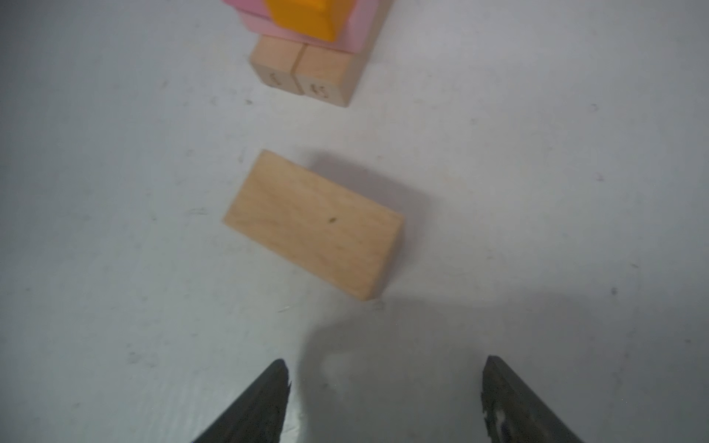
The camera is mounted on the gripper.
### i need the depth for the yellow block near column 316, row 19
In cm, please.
9.4 cm

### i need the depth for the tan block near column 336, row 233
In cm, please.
8.4 cm

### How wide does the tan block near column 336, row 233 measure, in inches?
1.2 in

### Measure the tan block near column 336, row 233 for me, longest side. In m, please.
0.060 m

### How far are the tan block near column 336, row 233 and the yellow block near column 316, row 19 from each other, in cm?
7.8 cm

